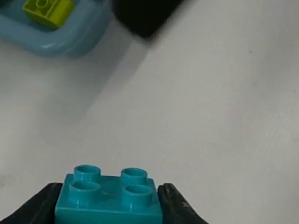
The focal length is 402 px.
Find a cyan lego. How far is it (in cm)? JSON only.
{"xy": [110, 220], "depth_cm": 11.1}
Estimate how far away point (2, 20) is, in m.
0.328
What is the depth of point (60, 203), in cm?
11.4
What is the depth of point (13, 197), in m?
0.373
